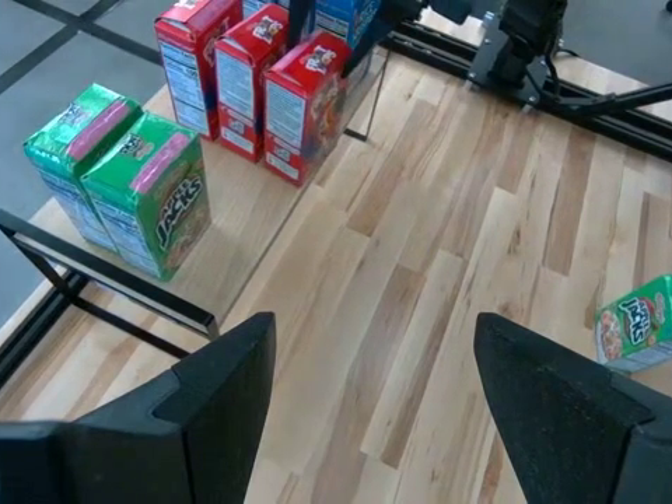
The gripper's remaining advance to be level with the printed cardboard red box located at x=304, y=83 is 27.5 cm.
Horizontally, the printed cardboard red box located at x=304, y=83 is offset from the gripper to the left.
